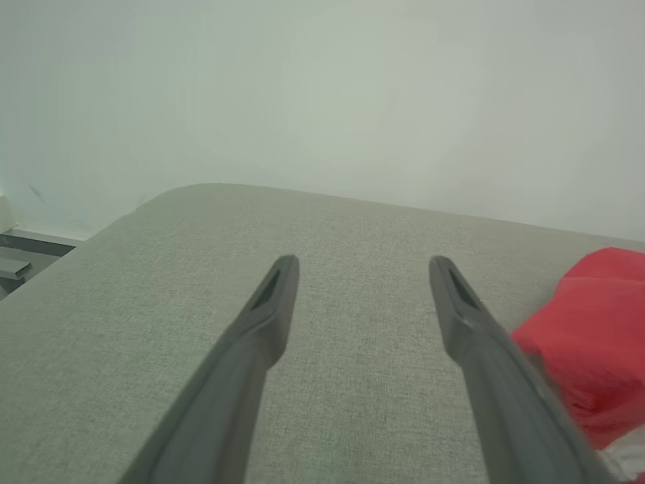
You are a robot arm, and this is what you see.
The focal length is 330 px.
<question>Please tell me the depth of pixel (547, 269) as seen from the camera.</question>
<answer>32.6 cm.</answer>
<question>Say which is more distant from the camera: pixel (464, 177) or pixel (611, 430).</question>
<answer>Pixel (464, 177).</answer>
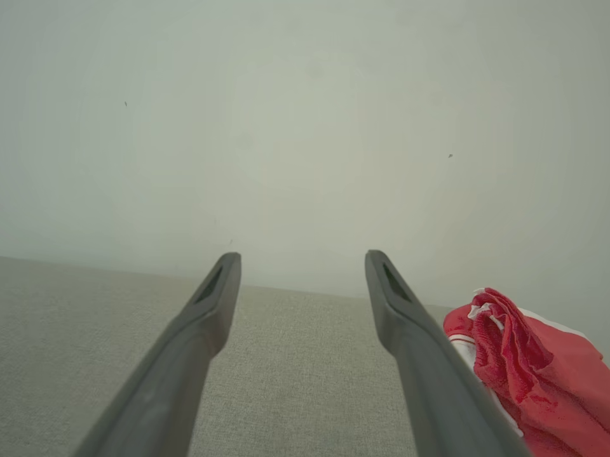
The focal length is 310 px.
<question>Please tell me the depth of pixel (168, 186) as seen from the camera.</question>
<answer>60.4 cm.</answer>
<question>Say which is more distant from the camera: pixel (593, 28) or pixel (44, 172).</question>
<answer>Pixel (44, 172).</answer>
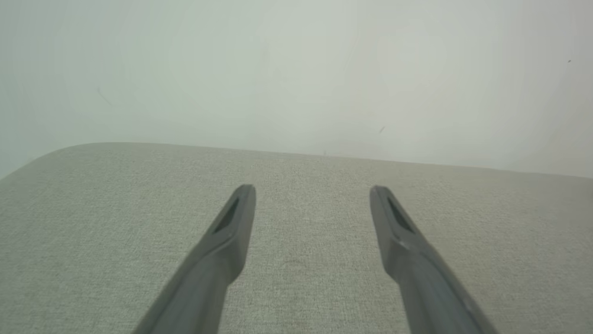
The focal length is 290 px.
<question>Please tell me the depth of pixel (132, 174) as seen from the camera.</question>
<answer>35.5 cm.</answer>
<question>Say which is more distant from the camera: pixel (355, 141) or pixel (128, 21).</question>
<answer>Pixel (355, 141).</answer>
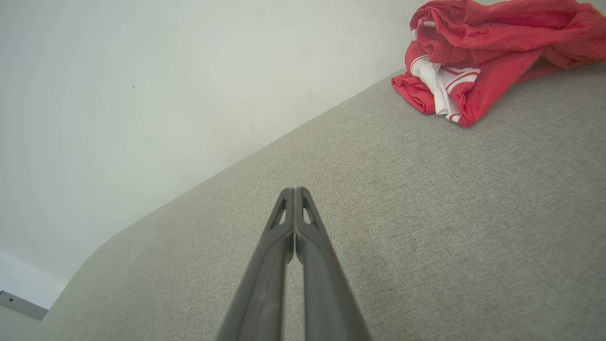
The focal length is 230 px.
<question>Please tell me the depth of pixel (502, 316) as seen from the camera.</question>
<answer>12.6 cm.</answer>
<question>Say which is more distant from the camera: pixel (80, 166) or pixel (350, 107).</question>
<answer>Pixel (80, 166).</answer>
